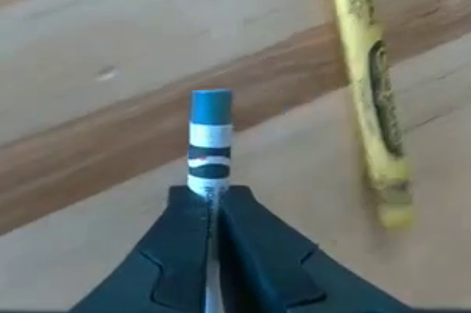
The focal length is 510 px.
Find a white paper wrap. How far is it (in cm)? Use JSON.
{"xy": [208, 153], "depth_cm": 10.4}
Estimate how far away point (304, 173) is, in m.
0.130
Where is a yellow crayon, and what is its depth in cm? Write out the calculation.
Position in the image: (361, 75)
Endpoints: (338, 38), (381, 30)
Size in pixels = √((381 - 338)² + (38 - 30)²) = 44 px
Actual size ≈ 1.0 cm
Distance from the camera = focal length × actual size / size in pixels = 510 × 1.0 / 44 = 11.6 cm
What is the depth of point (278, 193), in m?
0.129
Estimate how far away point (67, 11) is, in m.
0.109
